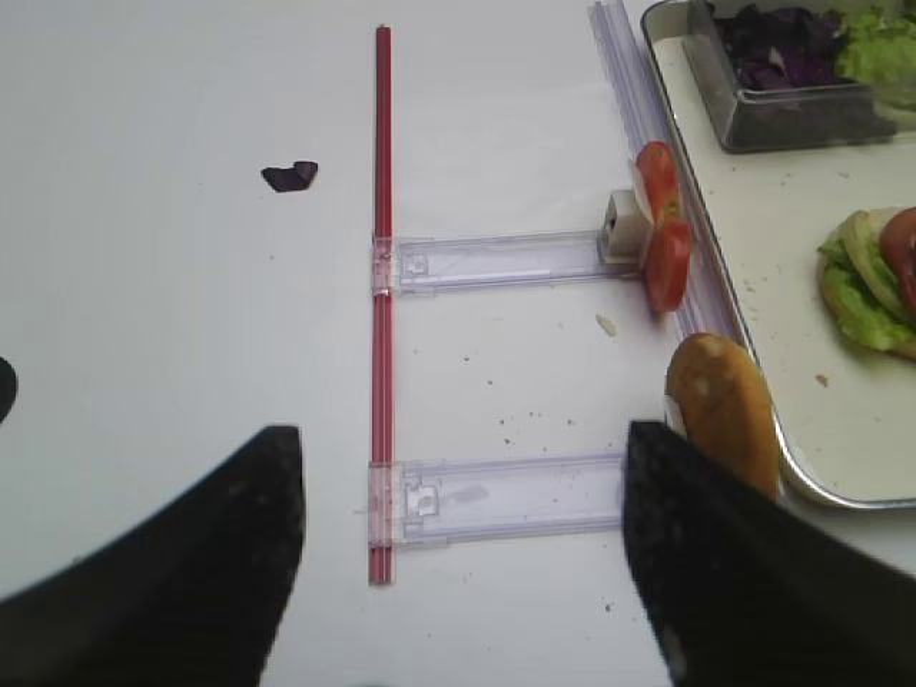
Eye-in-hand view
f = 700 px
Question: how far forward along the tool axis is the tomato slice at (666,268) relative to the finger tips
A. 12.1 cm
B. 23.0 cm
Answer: B. 23.0 cm

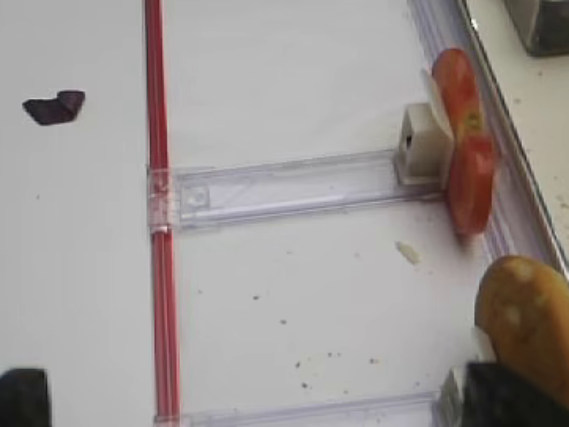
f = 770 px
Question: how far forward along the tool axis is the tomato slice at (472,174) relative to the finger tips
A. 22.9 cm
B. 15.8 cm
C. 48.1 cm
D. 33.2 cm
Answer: A. 22.9 cm

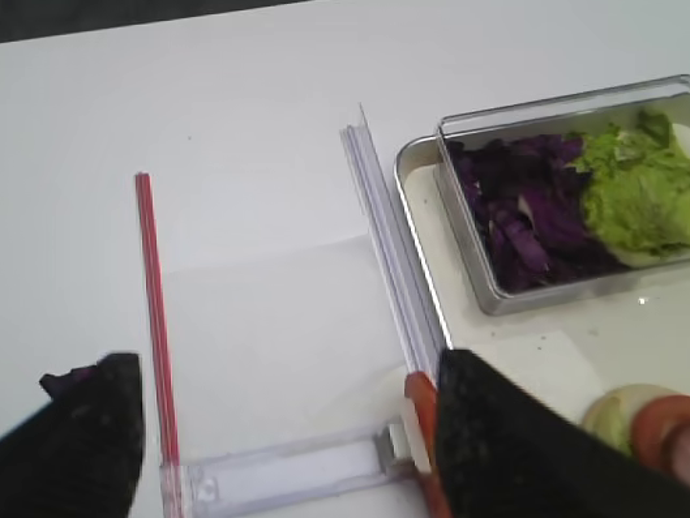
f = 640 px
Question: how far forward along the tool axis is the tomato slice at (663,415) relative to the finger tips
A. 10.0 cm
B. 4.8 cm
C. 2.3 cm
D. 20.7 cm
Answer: D. 20.7 cm

